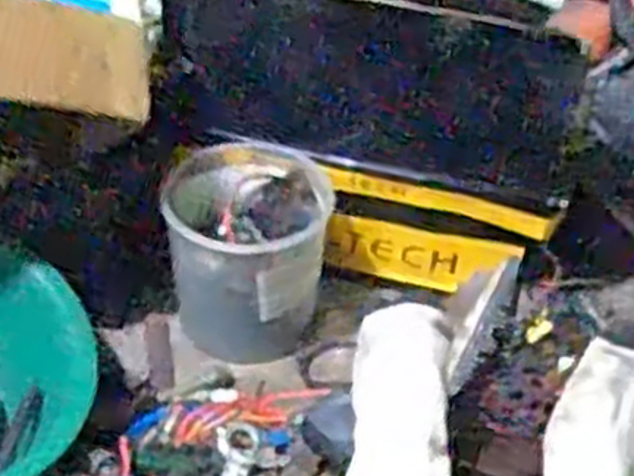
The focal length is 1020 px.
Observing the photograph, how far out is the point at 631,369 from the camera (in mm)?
760

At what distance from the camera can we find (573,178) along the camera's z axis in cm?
105.3

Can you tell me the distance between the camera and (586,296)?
1063 millimetres

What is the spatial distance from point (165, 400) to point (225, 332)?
110 millimetres

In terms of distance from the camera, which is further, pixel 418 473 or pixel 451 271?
pixel 451 271

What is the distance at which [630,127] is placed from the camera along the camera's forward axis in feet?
3.471

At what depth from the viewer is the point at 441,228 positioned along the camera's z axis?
1090mm

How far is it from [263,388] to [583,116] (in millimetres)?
421

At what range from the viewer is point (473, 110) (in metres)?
1.056

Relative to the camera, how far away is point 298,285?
39.60 inches

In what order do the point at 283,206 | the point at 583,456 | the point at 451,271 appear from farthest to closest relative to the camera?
the point at 451,271
the point at 283,206
the point at 583,456

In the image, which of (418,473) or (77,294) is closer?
(418,473)

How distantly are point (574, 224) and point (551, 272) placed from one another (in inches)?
2.15

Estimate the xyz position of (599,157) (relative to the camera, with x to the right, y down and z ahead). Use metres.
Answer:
(0.285, -0.081, 1.055)

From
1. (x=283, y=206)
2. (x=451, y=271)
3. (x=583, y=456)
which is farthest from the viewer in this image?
(x=451, y=271)

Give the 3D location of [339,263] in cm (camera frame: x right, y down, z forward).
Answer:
(2.4, 2.8, 111.8)

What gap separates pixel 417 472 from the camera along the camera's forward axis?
78.0cm

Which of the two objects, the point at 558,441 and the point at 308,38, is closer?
the point at 558,441

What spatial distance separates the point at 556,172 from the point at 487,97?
0.337 ft

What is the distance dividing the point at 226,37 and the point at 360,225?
0.808 feet

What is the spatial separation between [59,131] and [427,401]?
16.99 inches

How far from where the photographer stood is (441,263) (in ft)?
3.604

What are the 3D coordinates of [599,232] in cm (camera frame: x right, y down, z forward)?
(28.6, -0.5, 106.1)
